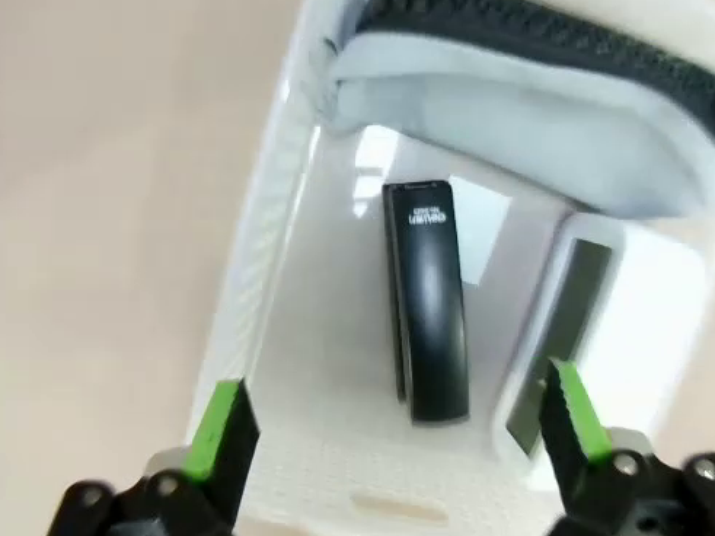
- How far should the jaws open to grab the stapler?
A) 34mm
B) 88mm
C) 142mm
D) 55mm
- A
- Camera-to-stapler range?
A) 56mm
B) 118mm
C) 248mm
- C
